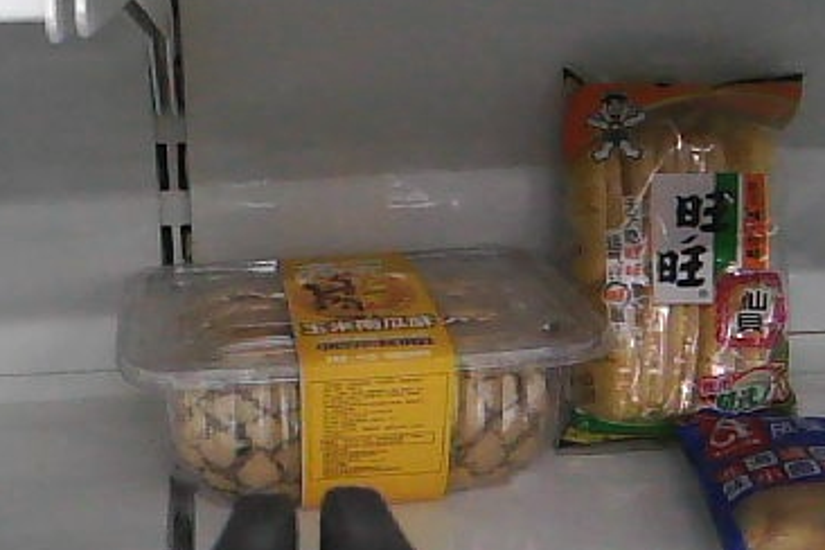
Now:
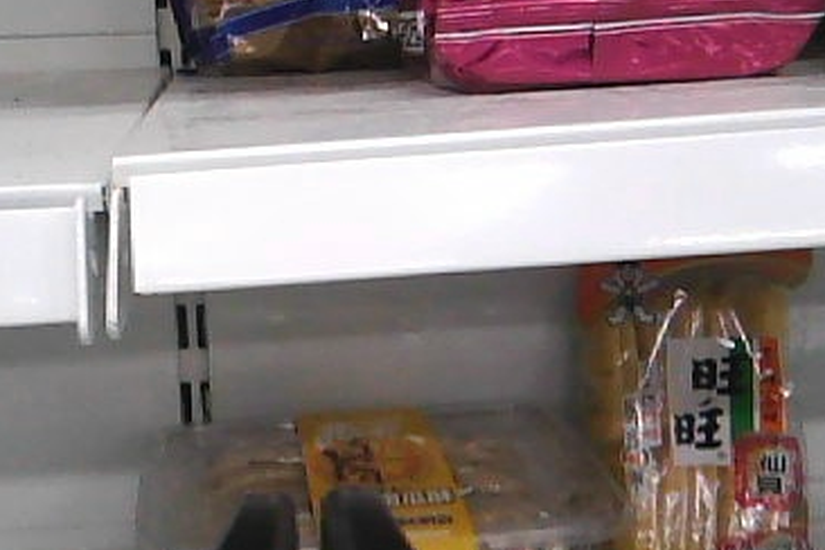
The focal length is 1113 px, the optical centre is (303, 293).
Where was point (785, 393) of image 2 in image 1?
[769, 232]
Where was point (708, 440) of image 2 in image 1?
[691, 278]
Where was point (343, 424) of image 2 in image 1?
[325, 264]
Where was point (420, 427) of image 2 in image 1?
[402, 266]
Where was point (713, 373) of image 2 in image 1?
[697, 209]
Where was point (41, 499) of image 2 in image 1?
[20, 342]
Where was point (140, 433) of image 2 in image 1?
[121, 273]
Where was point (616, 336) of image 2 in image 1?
[601, 173]
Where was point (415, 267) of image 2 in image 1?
out of view
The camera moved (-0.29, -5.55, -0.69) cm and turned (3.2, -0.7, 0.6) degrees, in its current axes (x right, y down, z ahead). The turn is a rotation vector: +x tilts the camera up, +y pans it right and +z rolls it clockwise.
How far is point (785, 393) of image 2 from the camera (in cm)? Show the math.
In image 1: (769, 232)
Lens distortion: small
Without the rotation = (769, 232) rotated by (-3.2, 0.7, -0.6) degrees = (784, 289)
Parallax in y = 289 − 393 = -104 px
Pixels from centre = 289 − 293 = -4 px
Depth = (focal length × move down − pixels from centre × move ahead) / parallax = (1113 × (-5.55) − (-4) × (-0.69)) / (-104) = (-6177.15 − 2.76) / (-104) = -6179.91 / (-104) = 59.4 cm
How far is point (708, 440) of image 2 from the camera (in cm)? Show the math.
In image 1: (691, 278)
Lens distortion: small
Without the rotation = (691, 278) rotated by (-3.2, 0.7, -0.6) degrees = (707, 336)
Parallax in y = 336 − 440 = -104 px
Pixels from centre = 336 − 293 = 43 px
Depth = (focal length × move down − pixels from centre × move ahead) / parallax = (1113 × (-5.55) − 43 × (-0.69)) / (-104) = (-6177.15 − (-29.67)) / (-104) = -6147.48 / (-104) = 59.1 cm
